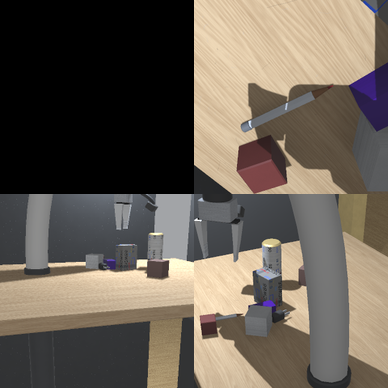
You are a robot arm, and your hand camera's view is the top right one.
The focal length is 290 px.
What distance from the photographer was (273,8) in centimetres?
21.6

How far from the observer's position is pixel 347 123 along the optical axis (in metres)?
0.283

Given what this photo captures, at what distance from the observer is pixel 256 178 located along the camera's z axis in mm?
264

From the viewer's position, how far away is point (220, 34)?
22.3 cm

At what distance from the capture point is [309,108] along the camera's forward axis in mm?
269

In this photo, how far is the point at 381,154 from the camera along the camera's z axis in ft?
0.773

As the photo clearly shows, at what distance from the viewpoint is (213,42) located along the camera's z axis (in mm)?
226

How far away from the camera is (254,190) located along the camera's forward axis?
0.897ft

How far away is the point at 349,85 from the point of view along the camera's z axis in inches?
10.18
